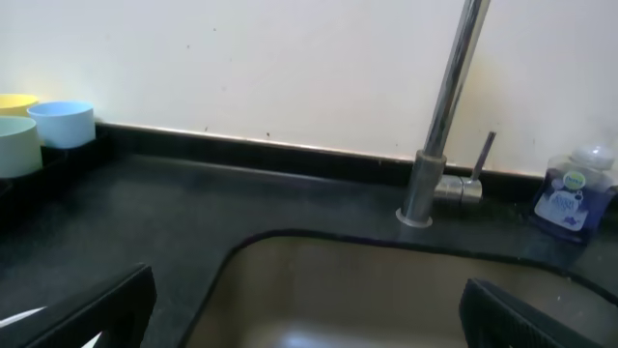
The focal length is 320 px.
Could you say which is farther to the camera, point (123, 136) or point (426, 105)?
point (123, 136)

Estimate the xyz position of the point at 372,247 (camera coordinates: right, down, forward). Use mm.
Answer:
(83, 90, 404)

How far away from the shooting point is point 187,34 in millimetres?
481

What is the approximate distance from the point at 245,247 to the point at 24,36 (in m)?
0.504

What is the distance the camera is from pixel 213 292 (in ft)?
0.996

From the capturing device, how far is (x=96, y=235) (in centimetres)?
36.0

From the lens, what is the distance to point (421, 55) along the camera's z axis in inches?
18.50

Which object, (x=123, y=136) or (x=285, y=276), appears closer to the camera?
(x=285, y=276)

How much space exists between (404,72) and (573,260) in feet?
1.117

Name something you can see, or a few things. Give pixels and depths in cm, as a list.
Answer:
- blue soap bottle (575,197): 45.0 cm
- tall chrome faucet (444,107): 38.4 cm

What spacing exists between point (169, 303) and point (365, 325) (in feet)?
0.917

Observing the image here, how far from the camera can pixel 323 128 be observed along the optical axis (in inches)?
20.70

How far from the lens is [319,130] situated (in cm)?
52.8

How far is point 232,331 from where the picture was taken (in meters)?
0.347

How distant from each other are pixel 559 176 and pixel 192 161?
58.0 centimetres

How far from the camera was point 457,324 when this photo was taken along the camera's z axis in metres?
0.433

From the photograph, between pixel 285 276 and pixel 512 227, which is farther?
pixel 512 227

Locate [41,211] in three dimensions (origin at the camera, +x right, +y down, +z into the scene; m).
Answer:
(-0.328, 0.042, 0.387)
